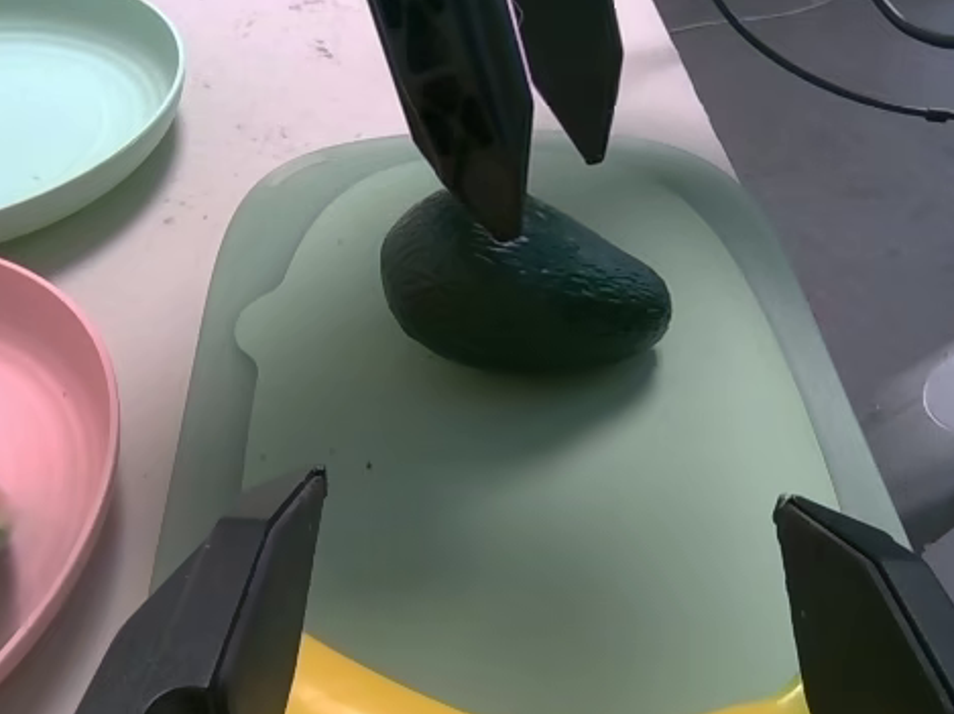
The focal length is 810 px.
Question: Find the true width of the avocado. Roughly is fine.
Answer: Around 5 cm

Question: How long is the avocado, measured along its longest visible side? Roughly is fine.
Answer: Around 9 cm

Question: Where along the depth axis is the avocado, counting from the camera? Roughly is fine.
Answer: Around 24 cm

